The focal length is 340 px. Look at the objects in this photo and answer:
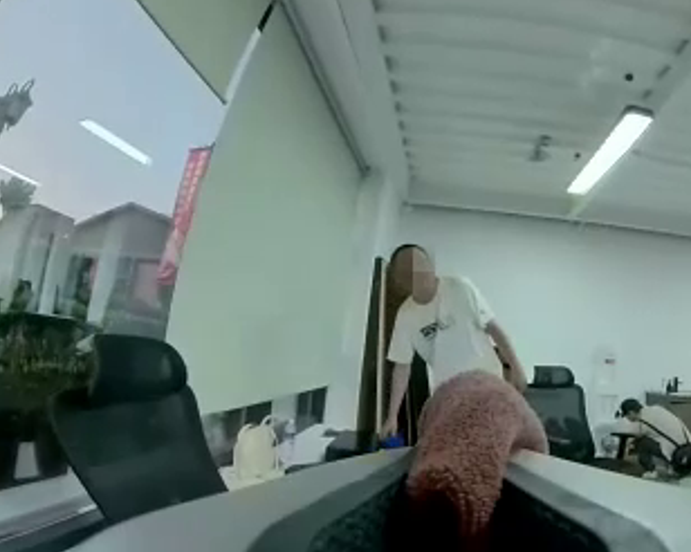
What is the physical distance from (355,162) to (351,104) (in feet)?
2.216

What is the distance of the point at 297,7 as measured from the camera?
1552mm

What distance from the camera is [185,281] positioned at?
4.065 feet

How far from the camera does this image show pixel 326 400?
2.808 metres

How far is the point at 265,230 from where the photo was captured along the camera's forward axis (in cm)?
172.4

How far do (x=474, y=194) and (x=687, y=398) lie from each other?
3539 millimetres

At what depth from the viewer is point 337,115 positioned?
94.26 inches

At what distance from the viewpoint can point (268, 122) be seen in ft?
5.316

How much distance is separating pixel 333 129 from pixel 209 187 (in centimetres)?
132.1

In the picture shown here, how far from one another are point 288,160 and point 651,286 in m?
4.168

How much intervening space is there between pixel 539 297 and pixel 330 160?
8.793 feet

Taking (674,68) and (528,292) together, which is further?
(528,292)

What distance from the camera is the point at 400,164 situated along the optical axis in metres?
3.371

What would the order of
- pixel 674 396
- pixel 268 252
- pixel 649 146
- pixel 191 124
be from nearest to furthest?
pixel 191 124 → pixel 268 252 → pixel 649 146 → pixel 674 396

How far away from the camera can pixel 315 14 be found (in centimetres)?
158.1

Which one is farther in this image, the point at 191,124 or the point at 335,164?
the point at 335,164

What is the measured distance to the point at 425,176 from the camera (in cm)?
375.7

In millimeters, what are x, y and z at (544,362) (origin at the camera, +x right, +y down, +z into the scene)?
(2115, 965, 3187)

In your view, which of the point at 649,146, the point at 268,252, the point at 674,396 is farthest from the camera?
the point at 674,396

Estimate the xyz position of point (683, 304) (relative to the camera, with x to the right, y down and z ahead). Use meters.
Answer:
(4.065, 0.341, 2.825)

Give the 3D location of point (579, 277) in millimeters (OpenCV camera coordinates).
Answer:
(2662, 2, 3276)

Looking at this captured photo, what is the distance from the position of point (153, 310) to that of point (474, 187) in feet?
11.584

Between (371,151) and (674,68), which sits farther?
(371,151)
